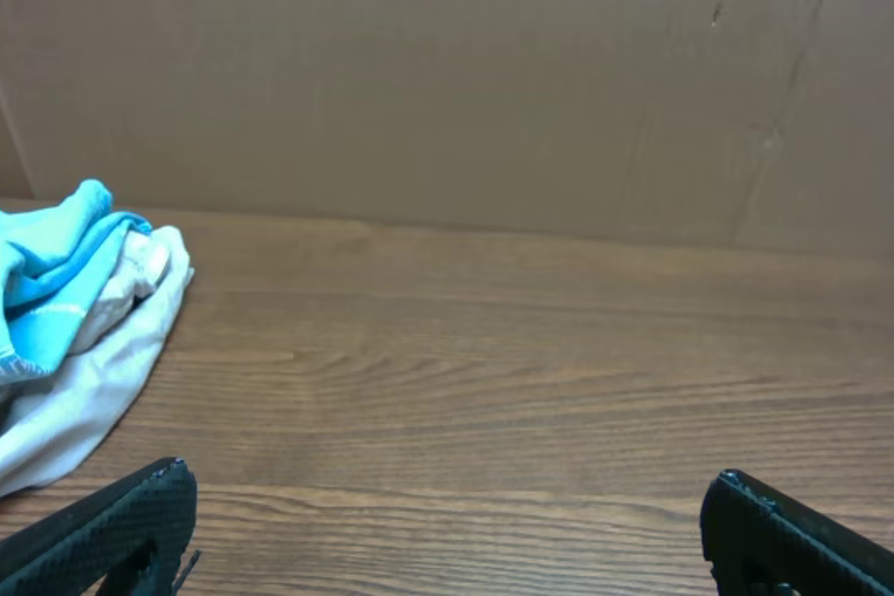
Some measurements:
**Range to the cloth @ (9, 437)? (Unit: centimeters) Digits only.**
25.5

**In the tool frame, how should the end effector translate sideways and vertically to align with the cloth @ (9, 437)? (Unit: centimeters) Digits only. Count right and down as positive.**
-21.2, 10.0

